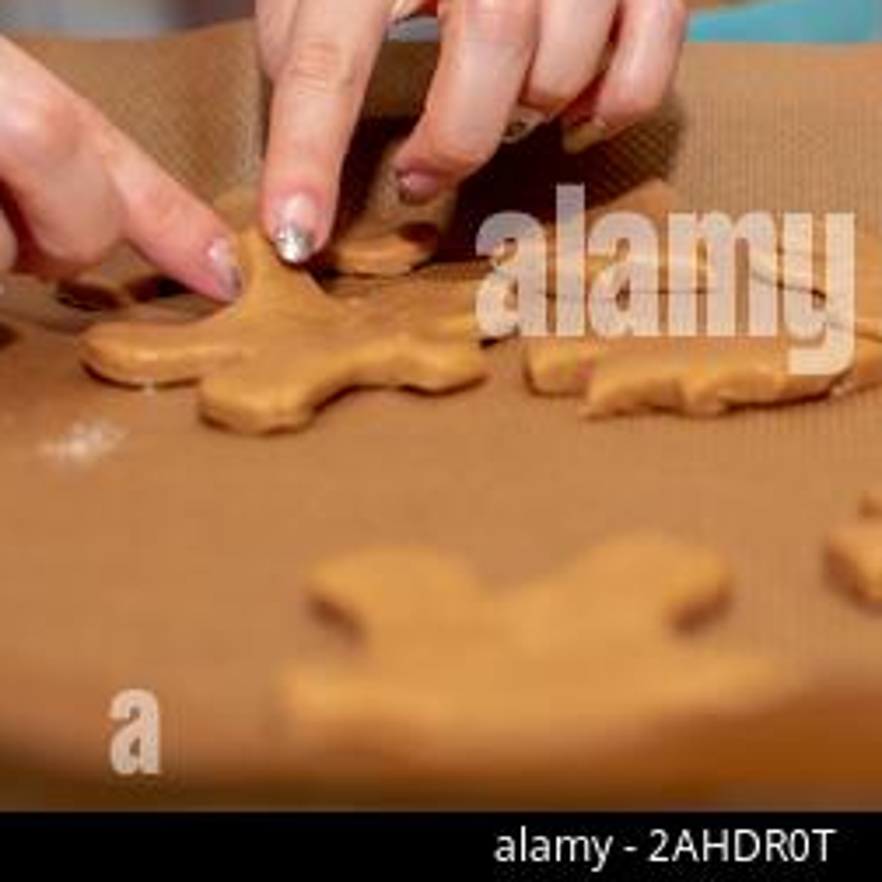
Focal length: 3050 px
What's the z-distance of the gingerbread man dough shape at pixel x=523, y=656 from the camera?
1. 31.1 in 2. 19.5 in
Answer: 2
